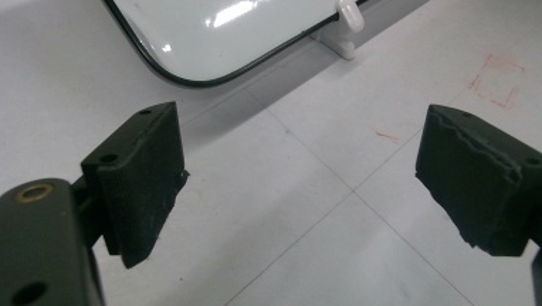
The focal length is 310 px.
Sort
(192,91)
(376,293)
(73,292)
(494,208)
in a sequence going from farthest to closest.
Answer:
(192,91) > (376,293) > (494,208) > (73,292)

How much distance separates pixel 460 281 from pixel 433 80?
127 millimetres

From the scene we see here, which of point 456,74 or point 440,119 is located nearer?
point 440,119

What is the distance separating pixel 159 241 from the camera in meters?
0.147

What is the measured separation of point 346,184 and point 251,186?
0.050m

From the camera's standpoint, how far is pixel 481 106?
0.189 meters

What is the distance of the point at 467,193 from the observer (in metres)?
0.079

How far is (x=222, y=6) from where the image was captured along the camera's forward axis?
15.7cm

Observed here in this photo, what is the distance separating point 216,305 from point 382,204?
92 millimetres

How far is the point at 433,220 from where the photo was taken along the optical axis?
15.1cm

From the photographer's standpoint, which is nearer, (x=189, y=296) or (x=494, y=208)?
(x=494, y=208)

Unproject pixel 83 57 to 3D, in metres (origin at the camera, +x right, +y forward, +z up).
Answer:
(-0.127, 0.211, 0.065)

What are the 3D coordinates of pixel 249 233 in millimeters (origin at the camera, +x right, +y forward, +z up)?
(-10, 149, -38)

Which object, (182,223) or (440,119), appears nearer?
(440,119)

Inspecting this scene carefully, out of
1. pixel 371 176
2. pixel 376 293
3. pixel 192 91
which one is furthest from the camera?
pixel 192 91

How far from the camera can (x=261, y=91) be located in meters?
0.195

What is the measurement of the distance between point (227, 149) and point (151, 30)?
0.229 ft

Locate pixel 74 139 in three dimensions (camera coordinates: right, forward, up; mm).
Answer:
(-110, 176, 8)

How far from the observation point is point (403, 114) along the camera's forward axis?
0.610 ft

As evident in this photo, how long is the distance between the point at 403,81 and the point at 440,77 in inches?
1.06

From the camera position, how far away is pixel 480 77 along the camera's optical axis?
203 mm

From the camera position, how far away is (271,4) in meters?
0.168
